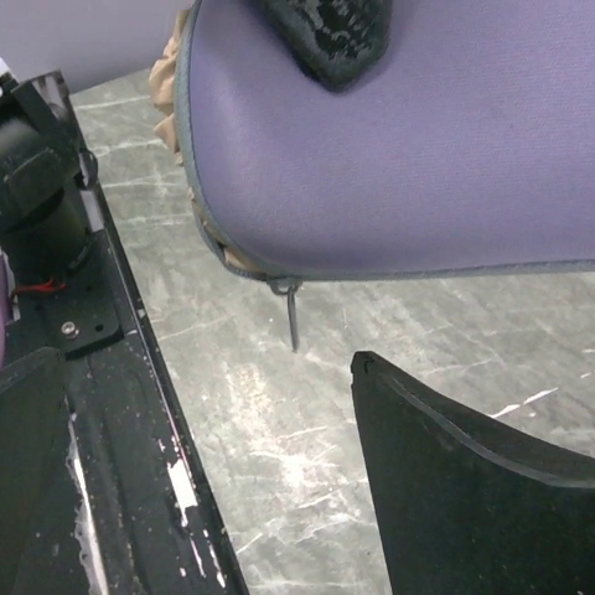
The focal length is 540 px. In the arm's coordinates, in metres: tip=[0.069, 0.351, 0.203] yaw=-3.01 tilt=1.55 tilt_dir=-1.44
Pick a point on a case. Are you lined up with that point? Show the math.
Case: at (460, 136)
Where the gripper would land, going straight down: (270, 544)
Gap right in the image ~ 0.058 m
Gap up in the image ~ 0.004 m
Image right, in the arm's axes = (cos(yaw), sin(yaw)) = (cos(-3.01), sin(-3.01)) = (-0.991, -0.131)
Image up, in the arm's axes = (-sin(yaw), cos(yaw)) = (0.131, -0.991)
Move = gap right * image right + gap up * image up = 0.058 * (-0.991, -0.131) + 0.004 * (0.131, -0.991) = (-0.057, -0.012) m
New position = tip + move = (0.069, 0.351) + (-0.057, -0.012) = (0.012, 0.339) m
Distance to move = sqrt((-0.057)**2 + (-0.012)**2) = 0.058 m
Lined up (within 0.02 m)? 0.058 >= 0.02, so no
